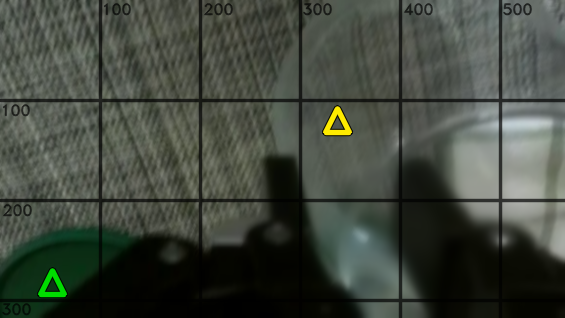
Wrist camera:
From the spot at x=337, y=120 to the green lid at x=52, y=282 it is 134 millimeters.
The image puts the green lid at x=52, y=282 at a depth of 288 millimeters.
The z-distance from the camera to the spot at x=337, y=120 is 255 millimeters.
